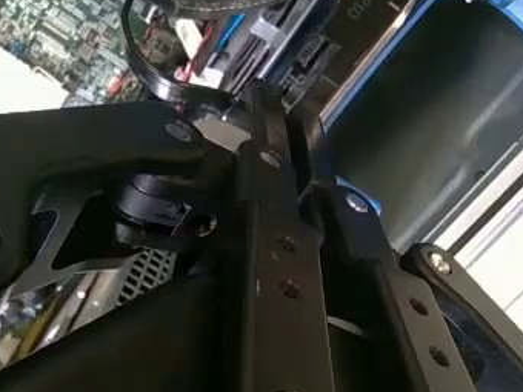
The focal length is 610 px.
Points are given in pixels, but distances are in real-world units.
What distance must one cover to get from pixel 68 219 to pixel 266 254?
0.106ft

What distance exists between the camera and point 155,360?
0.075 metres

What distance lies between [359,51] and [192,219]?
86mm

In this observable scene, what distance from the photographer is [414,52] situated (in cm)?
28.3

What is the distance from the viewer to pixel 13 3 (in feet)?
0.979

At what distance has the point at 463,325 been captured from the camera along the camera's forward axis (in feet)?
0.362

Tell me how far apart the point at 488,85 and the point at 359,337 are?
14.3 cm

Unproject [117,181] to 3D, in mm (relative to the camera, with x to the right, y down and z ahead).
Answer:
(-24, -2, 102)

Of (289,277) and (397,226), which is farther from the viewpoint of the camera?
(397,226)

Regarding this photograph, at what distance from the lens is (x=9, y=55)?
1.007 feet

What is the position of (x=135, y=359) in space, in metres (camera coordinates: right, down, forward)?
(-0.015, 0.019, 0.074)

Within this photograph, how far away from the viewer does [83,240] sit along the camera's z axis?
104 millimetres

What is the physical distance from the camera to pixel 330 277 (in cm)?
11.2

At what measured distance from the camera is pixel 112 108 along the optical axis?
10.8 cm

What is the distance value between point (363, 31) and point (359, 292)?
9.3 cm

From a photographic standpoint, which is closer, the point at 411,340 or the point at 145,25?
the point at 411,340

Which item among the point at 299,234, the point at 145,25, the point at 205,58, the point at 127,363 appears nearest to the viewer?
the point at 127,363

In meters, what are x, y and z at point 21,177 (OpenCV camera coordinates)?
(-0.033, -0.003, 0.082)

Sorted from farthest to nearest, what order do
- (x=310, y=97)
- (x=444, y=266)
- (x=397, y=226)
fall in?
(x=397, y=226) → (x=310, y=97) → (x=444, y=266)

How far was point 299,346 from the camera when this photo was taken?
7.7cm

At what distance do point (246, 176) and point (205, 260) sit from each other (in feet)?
0.055

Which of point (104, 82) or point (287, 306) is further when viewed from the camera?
point (104, 82)

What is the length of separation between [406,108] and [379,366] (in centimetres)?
18.5
